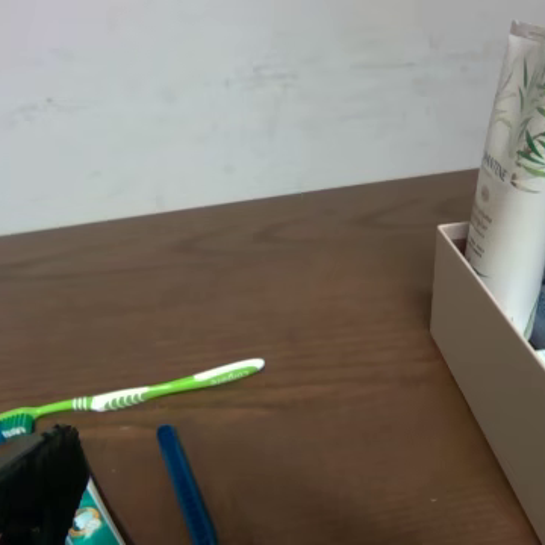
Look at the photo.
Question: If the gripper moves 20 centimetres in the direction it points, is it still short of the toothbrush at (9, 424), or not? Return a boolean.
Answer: False

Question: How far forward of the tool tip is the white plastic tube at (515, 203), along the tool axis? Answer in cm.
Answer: 17.7

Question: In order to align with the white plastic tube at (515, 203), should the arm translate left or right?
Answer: right

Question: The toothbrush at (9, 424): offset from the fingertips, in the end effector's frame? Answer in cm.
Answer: left 19.1 / down 15.4 / forward 16.8

